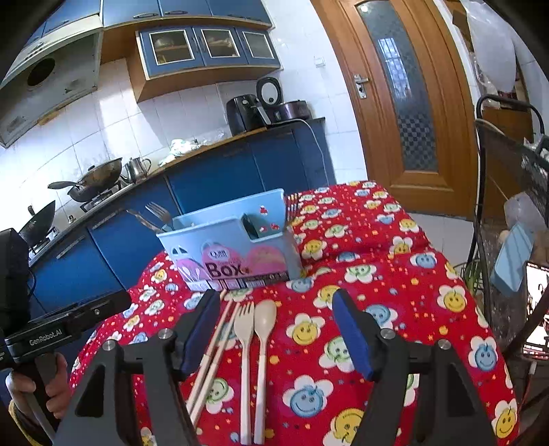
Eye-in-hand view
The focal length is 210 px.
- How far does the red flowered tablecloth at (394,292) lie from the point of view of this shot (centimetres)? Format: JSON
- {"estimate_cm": 19.7}
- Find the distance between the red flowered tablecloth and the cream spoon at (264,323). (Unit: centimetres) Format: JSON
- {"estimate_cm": 14.5}
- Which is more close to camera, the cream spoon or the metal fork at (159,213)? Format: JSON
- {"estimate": "cream spoon"}
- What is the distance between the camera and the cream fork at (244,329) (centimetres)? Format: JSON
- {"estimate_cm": 21.0}
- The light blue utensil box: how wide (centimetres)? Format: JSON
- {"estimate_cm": 11.2}
